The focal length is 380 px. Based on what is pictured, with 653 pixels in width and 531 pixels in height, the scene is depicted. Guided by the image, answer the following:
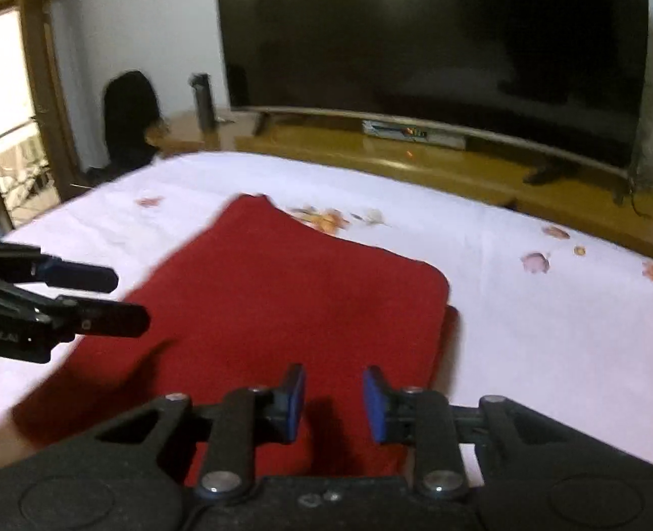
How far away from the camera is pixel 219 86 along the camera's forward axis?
144.5 centimetres

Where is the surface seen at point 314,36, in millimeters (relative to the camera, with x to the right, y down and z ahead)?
(-37, -612, 868)

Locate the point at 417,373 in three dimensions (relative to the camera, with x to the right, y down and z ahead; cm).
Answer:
(5.0, 5.8, 19.5)

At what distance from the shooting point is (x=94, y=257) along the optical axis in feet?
1.245

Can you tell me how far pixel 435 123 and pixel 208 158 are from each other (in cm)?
53.7

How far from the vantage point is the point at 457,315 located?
0.284 metres

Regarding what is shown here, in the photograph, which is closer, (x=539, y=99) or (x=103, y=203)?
(x=103, y=203)

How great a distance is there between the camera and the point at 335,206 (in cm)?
44.8

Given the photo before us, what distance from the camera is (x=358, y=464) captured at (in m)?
0.144

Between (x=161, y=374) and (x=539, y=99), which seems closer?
(x=161, y=374)

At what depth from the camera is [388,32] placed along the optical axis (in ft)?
2.507

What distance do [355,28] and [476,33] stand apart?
30.1cm

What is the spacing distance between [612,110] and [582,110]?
72 mm

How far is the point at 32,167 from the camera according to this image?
95.44 inches

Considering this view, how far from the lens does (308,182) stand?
50.9 centimetres

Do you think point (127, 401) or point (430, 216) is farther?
point (430, 216)

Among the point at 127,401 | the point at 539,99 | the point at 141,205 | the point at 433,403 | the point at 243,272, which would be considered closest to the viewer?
the point at 433,403

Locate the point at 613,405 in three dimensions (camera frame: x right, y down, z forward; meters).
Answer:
(0.204, 0.097, 0.195)

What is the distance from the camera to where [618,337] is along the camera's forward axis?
0.244 meters

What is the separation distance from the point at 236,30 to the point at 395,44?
527 mm

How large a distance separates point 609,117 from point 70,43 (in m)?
3.091

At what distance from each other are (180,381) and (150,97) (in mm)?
1989

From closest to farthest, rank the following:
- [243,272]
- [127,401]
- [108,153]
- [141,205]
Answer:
[127,401], [243,272], [141,205], [108,153]
